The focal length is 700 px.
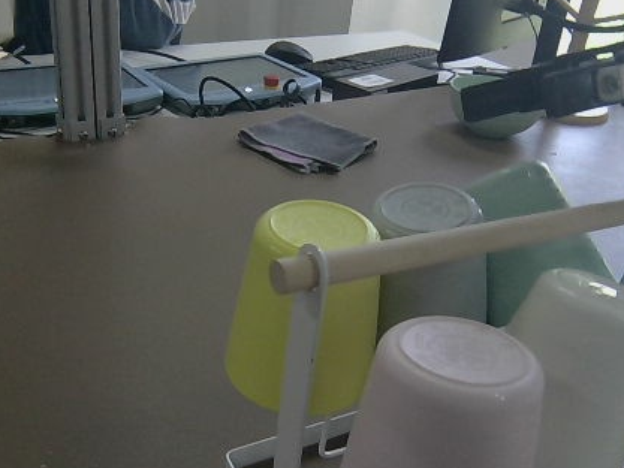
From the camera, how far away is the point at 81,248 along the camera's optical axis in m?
0.536

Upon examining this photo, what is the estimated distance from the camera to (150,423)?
0.393 meters

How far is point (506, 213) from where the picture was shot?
0.360 m

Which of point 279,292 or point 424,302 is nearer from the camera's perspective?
point 279,292

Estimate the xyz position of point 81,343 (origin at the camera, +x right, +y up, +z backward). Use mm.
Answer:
(-148, -70, -448)

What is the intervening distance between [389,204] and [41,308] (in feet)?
0.883

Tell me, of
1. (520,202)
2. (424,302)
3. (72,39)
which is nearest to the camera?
(424,302)

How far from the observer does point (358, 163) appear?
74.1cm

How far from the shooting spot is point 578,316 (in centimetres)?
28.0

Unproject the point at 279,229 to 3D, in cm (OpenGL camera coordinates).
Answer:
(-1.4, 0.2, -30.4)

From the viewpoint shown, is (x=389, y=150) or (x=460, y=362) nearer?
(x=460, y=362)

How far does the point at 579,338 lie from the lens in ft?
0.918

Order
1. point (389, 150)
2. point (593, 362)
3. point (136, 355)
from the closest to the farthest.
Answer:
point (593, 362) → point (136, 355) → point (389, 150)

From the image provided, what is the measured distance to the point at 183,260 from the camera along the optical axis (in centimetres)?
53.2

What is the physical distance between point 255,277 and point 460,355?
0.329 feet

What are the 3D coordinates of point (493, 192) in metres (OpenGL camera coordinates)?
(0.095, 0.022, -0.366)

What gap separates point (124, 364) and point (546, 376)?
0.858ft

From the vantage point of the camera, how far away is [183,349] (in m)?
0.449

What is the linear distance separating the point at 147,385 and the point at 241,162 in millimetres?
329

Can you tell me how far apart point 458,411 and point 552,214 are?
10.2 cm

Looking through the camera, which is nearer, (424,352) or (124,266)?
(424,352)

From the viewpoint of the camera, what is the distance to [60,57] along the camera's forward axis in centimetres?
69.4

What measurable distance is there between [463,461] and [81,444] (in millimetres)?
228
